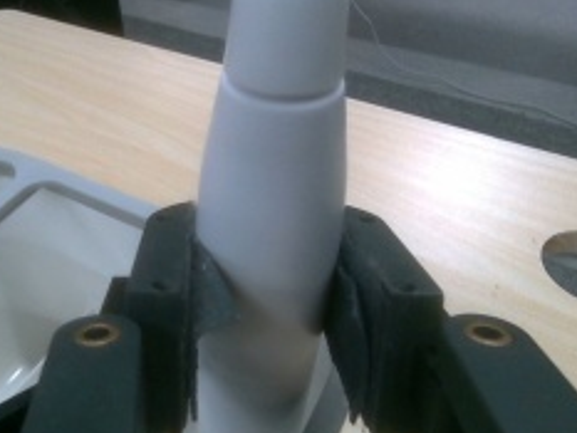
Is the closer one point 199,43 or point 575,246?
point 575,246

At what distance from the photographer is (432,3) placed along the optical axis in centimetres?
200.1

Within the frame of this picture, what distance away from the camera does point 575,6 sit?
78.35 inches

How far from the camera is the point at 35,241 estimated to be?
0.178 m

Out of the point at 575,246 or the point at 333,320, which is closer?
the point at 333,320

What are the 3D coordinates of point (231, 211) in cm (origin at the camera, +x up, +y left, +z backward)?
(0.1, 0.9, -8.3)

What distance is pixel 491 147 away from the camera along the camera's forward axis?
1.185 ft

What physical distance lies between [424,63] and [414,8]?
36.5cm

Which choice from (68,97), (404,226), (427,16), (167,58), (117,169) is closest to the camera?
(404,226)

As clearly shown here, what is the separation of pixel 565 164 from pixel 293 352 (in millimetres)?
311

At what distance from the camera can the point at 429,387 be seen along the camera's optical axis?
0.076 meters

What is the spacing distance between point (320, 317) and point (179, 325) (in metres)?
0.031

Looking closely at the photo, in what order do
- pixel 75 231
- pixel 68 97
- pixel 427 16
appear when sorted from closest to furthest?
pixel 75 231, pixel 68 97, pixel 427 16

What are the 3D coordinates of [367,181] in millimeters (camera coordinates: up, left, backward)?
(21, -46, -333)

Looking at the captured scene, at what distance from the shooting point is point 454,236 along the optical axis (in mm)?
304

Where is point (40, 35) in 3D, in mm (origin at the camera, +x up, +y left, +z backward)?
(163, 222, -455)

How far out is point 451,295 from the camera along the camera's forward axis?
27.7cm

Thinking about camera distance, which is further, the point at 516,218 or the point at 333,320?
the point at 516,218

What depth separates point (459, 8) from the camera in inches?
77.59

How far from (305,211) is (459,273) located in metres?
0.222

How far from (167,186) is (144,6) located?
175.9cm

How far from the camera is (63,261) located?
191mm

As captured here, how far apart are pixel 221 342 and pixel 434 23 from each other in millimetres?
1989
